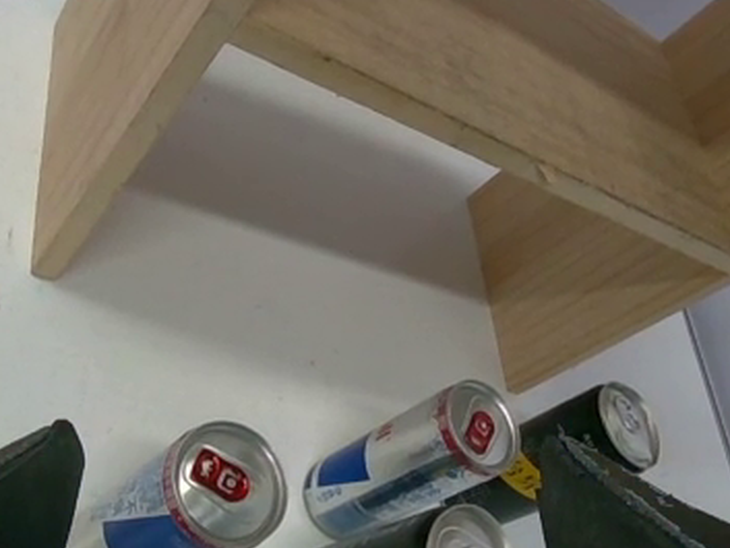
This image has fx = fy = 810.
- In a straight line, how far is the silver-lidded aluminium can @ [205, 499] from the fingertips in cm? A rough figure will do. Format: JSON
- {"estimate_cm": 17}
